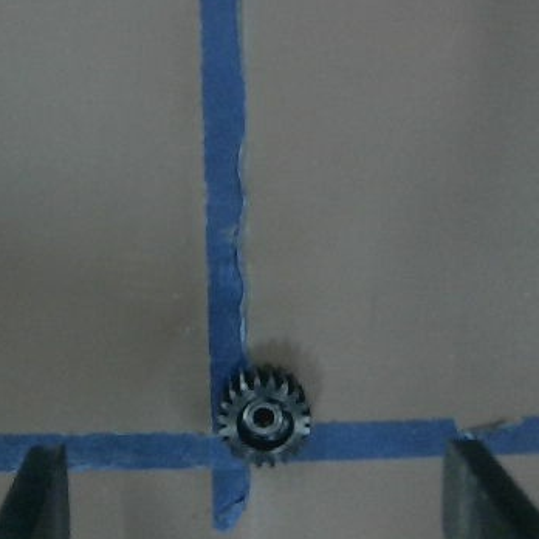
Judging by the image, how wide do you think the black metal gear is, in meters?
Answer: Roughly 0.021 m.
